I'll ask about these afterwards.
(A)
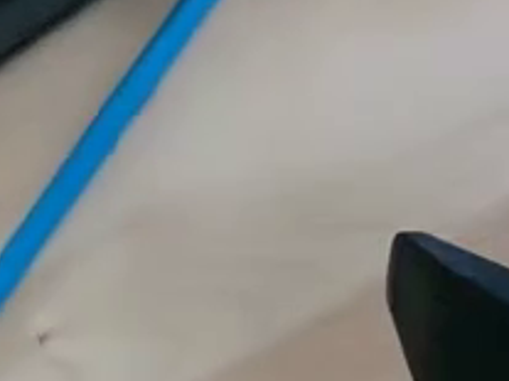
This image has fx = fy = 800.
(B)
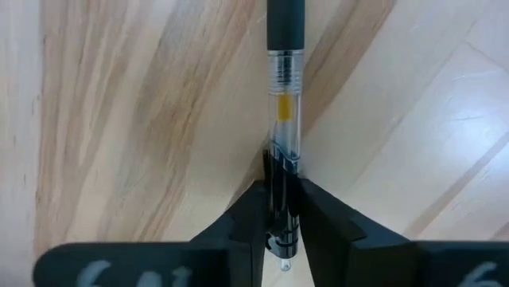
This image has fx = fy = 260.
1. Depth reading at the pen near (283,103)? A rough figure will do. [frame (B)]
9 centimeters
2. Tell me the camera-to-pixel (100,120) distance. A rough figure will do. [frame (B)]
10 centimeters
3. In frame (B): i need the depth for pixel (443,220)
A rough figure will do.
12 centimeters
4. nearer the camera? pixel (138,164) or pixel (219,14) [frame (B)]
Pixel (219,14)
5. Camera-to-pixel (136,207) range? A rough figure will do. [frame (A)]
20 centimeters
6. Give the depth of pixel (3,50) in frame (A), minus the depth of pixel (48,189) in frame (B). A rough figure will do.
8 centimeters
